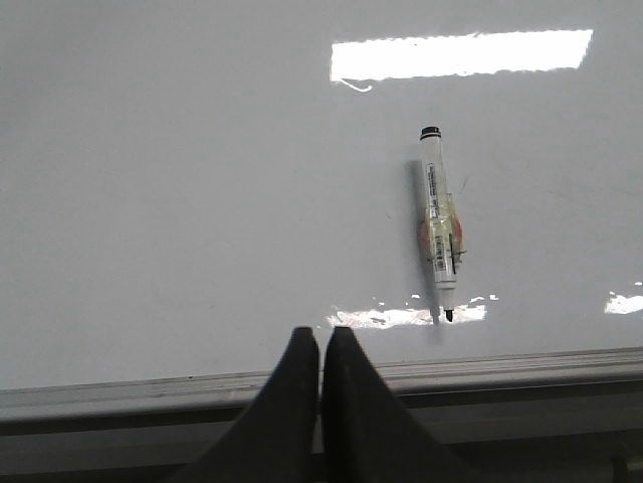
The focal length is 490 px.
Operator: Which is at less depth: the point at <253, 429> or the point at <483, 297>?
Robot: The point at <253, 429>.
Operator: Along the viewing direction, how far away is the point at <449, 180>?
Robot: 0.374 m.
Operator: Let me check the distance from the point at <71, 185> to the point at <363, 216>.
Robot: 0.212 m.
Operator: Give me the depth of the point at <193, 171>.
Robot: 0.367 m.
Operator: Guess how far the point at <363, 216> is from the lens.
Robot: 0.363 m.
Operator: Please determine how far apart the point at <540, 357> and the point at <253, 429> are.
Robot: 0.319 m.
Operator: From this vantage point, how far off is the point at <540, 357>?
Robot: 0.342 m.
